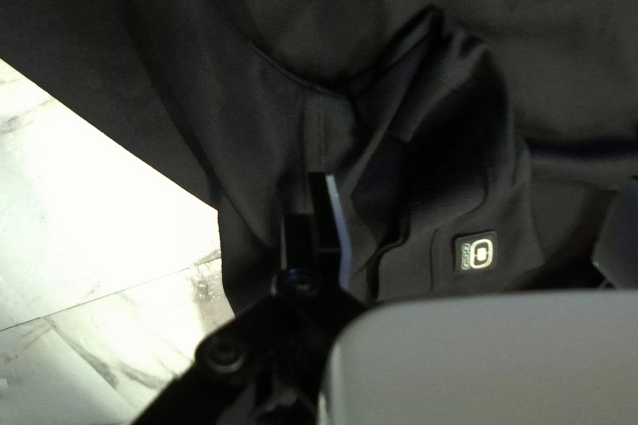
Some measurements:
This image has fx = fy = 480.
- gripper opening for the small logo: 21 millimetres.
- the dark cloth vs the small logo closest: The dark cloth.
